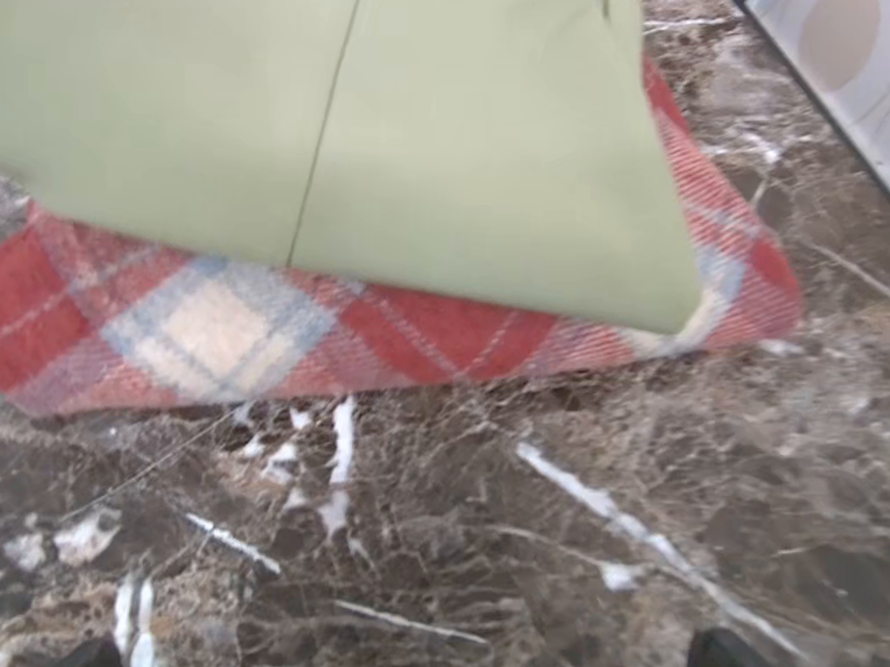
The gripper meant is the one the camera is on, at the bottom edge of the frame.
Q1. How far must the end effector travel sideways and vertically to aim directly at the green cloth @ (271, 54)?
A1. 34 mm left; 79 mm up.

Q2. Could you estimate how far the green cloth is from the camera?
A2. 155 mm.

